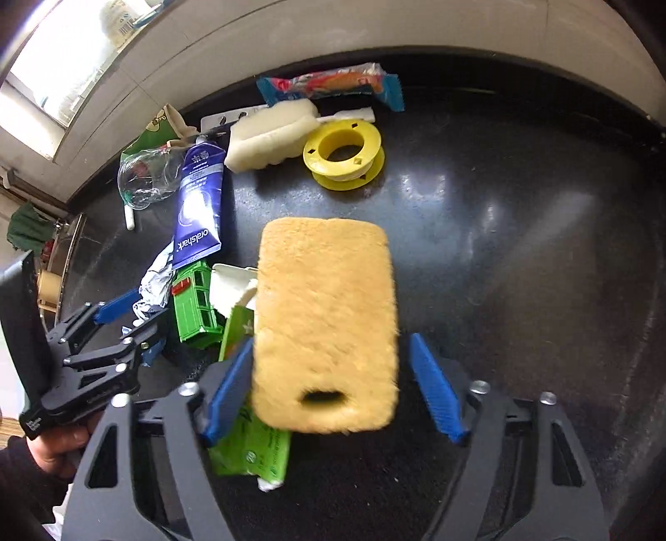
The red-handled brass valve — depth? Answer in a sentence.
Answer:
This image doesn't seem to have a red-handled brass valve in it.
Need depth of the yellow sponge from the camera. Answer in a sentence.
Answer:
It's roughly 10.5cm from the lens.
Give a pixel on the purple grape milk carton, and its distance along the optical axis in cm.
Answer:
I don't see the purple grape milk carton anywhere in the frame.
